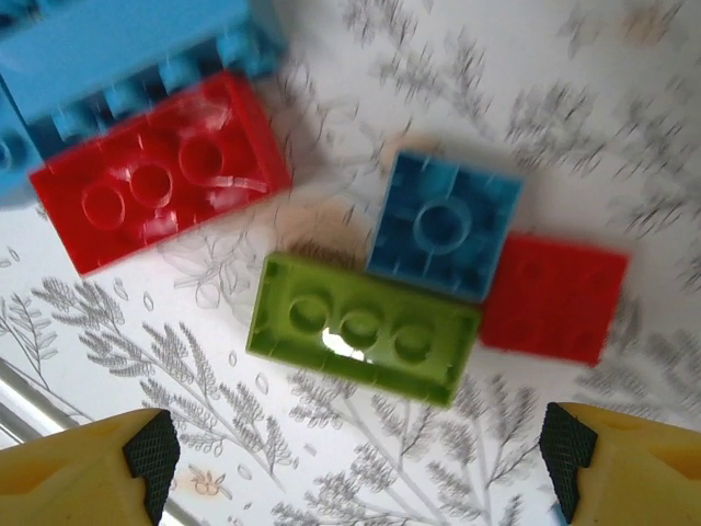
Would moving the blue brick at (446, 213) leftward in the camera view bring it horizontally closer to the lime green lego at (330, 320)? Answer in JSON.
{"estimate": "yes"}
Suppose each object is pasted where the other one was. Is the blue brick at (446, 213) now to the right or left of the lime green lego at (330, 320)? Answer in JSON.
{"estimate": "left"}
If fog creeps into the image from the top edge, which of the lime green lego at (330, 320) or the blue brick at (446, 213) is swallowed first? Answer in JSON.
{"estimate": "the blue brick"}
